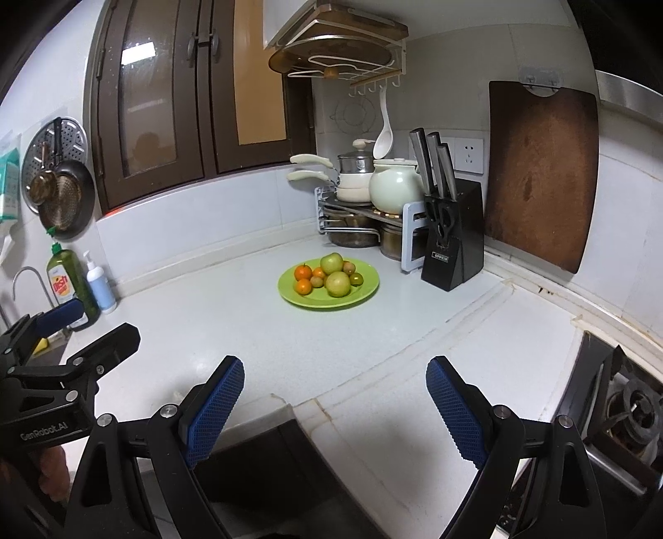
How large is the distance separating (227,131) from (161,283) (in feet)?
1.678

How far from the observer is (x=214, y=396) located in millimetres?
80

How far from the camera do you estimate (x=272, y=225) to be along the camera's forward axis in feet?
2.633

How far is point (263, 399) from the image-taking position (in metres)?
0.313

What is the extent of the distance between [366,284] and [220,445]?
411 millimetres

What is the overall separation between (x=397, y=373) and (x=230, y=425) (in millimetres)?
240

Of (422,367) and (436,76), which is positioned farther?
(436,76)

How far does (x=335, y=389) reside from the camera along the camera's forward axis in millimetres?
326

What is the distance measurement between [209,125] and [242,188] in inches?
9.57

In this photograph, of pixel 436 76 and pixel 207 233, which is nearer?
pixel 436 76

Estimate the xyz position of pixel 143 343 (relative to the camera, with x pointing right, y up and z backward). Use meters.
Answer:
(-0.396, -0.121, -0.409)

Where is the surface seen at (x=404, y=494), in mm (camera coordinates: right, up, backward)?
(71, -215, -190)

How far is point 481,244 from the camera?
530mm

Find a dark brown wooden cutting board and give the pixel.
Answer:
[543,173]

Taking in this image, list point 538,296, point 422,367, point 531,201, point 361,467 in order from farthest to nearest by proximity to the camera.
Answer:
point 538,296, point 531,201, point 422,367, point 361,467

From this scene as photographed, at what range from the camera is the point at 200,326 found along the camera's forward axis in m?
0.460

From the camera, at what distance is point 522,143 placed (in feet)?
1.210

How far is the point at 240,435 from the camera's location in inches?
10.95
